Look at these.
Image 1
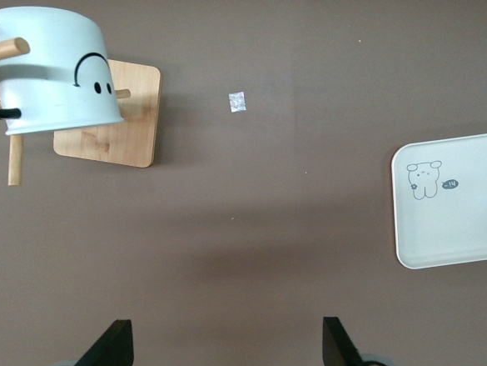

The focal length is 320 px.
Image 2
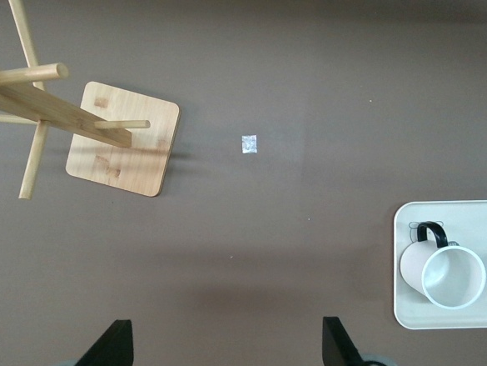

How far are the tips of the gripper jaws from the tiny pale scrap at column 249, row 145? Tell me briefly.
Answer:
41.1 cm away.
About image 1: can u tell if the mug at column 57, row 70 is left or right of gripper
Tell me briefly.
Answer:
left
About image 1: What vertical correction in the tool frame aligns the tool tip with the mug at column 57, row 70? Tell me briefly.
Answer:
15.6 cm up.
